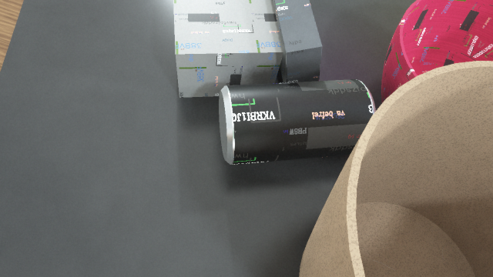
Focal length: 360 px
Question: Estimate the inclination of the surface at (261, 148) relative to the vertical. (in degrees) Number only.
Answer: 22

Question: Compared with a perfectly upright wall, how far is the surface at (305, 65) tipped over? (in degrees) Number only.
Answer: 0

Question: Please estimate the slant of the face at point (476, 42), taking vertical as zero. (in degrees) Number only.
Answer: 16

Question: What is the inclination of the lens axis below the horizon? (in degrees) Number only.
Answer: 61

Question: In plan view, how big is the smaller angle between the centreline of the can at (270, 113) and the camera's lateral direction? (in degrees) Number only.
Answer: 8

